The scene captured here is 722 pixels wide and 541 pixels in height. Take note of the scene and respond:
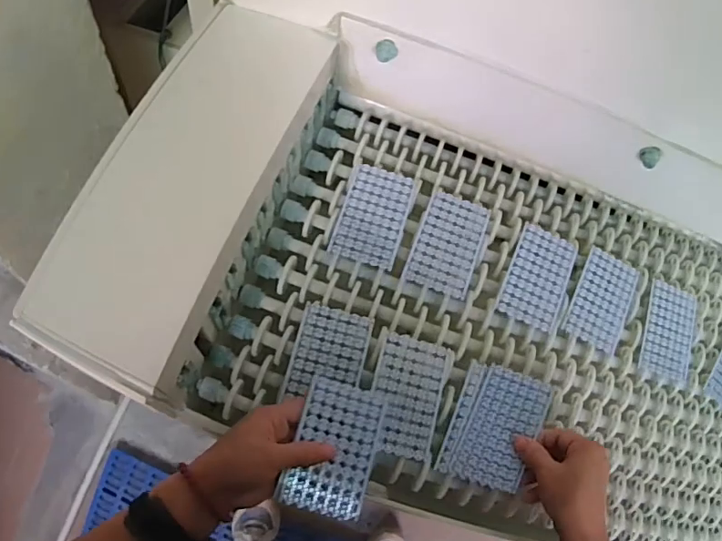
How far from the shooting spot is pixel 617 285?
584 mm

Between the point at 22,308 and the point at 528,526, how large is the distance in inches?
20.16

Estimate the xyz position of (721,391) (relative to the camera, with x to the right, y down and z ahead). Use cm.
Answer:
(42.1, 15.4, 55.2)

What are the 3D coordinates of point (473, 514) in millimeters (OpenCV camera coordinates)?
(106, 241, 503)

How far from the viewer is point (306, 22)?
0.554 metres

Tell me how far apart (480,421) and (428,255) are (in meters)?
0.179

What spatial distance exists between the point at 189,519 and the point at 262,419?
10.5 cm

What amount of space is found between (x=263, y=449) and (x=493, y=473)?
0.699ft

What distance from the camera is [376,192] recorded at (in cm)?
59.9

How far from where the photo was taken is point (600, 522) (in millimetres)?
404

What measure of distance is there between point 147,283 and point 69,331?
8.0 centimetres

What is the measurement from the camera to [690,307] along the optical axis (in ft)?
1.923

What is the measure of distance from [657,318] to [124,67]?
42.13 inches

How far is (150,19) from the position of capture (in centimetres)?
98.8

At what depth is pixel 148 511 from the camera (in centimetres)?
38.7

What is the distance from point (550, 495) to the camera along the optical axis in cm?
43.6

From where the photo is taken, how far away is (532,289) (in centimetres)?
57.5

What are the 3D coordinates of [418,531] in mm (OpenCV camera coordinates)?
(137, 673, 1321)
